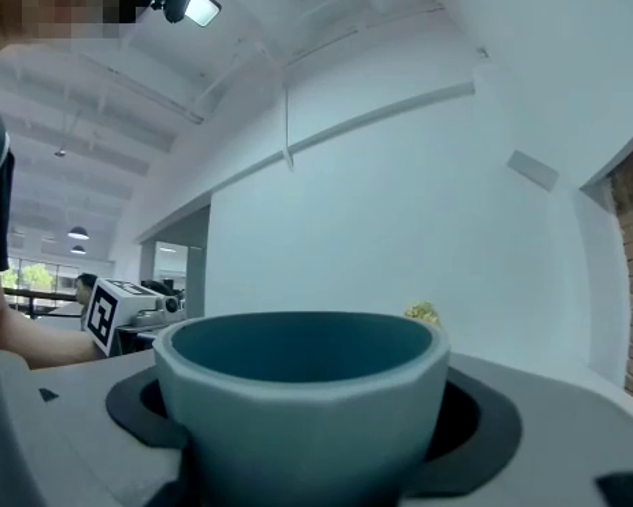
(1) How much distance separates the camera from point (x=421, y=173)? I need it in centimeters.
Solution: 93.9 cm.
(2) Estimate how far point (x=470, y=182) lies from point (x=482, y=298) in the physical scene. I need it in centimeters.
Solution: 52.5 cm.
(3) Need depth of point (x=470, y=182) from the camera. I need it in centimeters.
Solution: 81.8 cm.
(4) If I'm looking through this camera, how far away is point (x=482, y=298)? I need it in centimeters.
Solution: 75.5 cm.
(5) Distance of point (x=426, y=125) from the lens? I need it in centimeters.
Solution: 93.4 cm.
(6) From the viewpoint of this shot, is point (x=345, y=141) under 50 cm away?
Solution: No.
